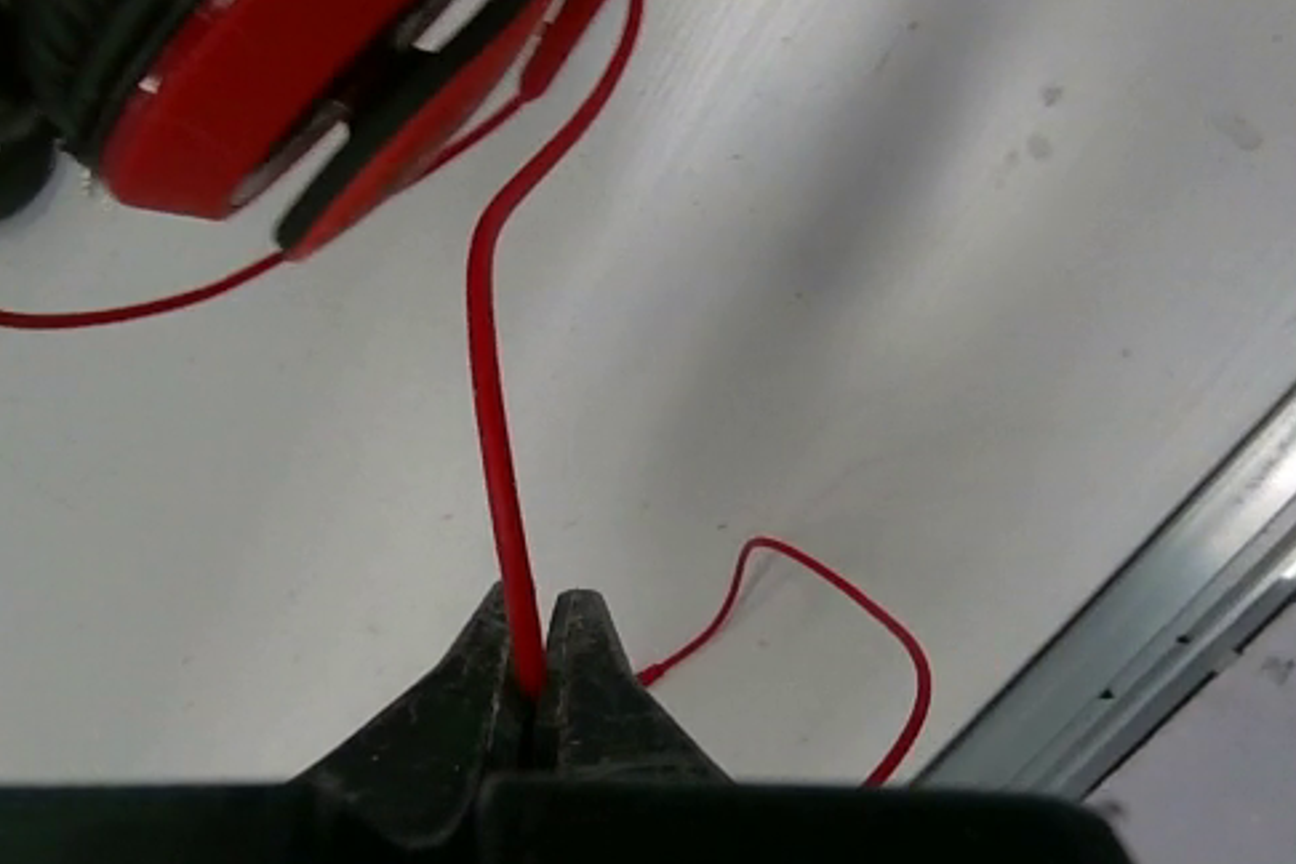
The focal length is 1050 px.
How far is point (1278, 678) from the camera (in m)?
0.314
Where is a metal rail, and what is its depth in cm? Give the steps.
Location: (1252, 564)
Opposite edges: (1189, 495), (1295, 597)
Apparent size = √((1295 - 1189)² + (597 - 495)²) = 147 px
Actual size ≈ 4.3 cm
Depth = focal length · actual size / apparent size = 1050 · 4.3 / 147 = 30.7 cm
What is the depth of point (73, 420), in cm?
52.4
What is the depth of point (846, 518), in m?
0.364
